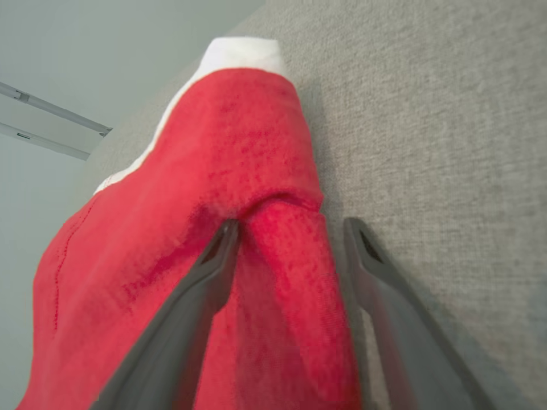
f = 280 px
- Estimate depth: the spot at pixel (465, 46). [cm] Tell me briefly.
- Along the camera's viewing axis, the spot at pixel (465, 46) is 9.3 centimetres out.
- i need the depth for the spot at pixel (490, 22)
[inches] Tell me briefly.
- The depth of the spot at pixel (490, 22) is 3.5 inches.
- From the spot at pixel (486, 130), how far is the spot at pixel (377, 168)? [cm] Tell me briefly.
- Straight-line distance, the spot at pixel (486, 130) to the spot at pixel (377, 168): 3.4 centimetres.
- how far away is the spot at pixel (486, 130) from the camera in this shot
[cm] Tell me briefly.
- The camera is separated from the spot at pixel (486, 130) by 8.1 centimetres.
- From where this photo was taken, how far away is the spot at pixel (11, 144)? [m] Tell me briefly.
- The spot at pixel (11, 144) lies at roughly 0.869 metres from the camera.
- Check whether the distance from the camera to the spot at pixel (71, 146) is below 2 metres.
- Yes.
